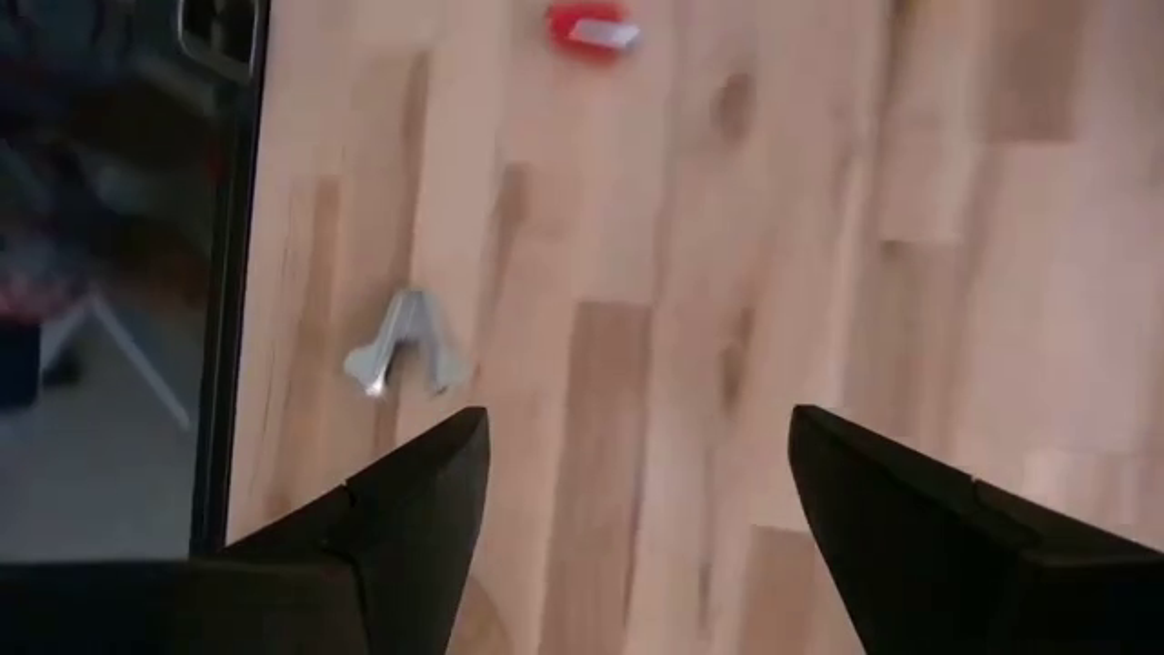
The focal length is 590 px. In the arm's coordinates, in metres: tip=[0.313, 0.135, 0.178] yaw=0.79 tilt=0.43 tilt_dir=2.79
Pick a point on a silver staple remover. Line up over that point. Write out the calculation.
Silver staple remover: pixel (410, 315)
Where the gripper would land: (682, 377)
Offset right in the image ~ -0.141 m
Offset up in the image ~ 0.030 m
Image right, in the arm's axes = (cos(yaw), sin(yaw)) = (cos(0.79), sin(0.79)) = (0.704, 0.710)
Image up, in the arm's axes = (-sin(yaw), cos(yaw)) = (-0.710, 0.704)
Move = offset right * image right + offset up * image up = -0.141 * (0.704, 0.710) + 0.030 * (-0.710, 0.704) = (-0.121, -0.079) m
New position = tip + move = (0.313, 0.135) + (-0.121, -0.079) = (0.192, 0.056) m
Length of the move = sqrt((-0.121)**2 + (-0.079)**2) = 0.145 m
Already lined up (within 0.02 m)? 0.145 >= 0.02, so no
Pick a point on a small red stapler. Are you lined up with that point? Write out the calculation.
Small red stapler: pixel (592, 28)
Where the gripper would land: (682, 377)
Offset right in the image ~ -0.042 m
Offset up in the image ~ 0.167 m
Image right, in the arm's axes = (cos(yaw), sin(yaw)) = (cos(0.79), sin(0.79)) = (0.704, 0.710)
Image up, in the arm's axes = (-sin(yaw), cos(yaw)) = (-0.710, 0.704)
Move = offset right * image right + offset up * image up = -0.042 * (0.704, 0.710) + 0.167 * (-0.710, 0.704) = (-0.148, 0.088) m
New position = tip + move = (0.313, 0.135) + (-0.148, 0.088) = (0.165, 0.223) m
Length of the move = sqrt((-0.148)**2 + 0.088**2) = 0.172 m
Lined up (within 0.02 m)? 0.172 >= 0.02, so no
